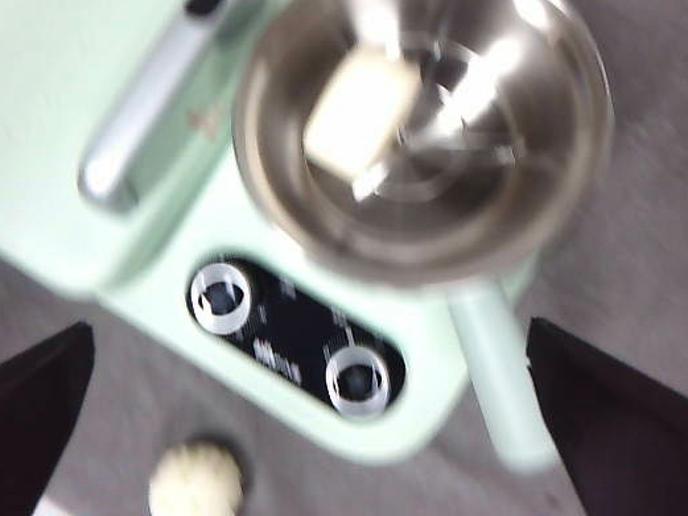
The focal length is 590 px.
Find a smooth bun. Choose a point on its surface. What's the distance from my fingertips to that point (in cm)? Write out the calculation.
Where the fingertips would meet: pixel (315, 340), depth ~ 12.3 cm
Smooth bun: pixel (197, 484), depth ~ 35.4 cm
Forward = object depth - fingertip depth = 35.4 - 12.3 = 23.1 cm
Right of the fingertips ~ -6.8 cm
Down from the fingertips ~ 14.1 cm
Total distance = sqrt(forward**2 + right**2 + down**2) = sqrt(23.1**2 + (-6.8)**2 + 14.1**2) = 27.9 cm
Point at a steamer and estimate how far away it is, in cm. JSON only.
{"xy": [272, 165], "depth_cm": 25.8}
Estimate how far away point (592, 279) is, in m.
0.369
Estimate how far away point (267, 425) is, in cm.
38.2
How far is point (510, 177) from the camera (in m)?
0.273
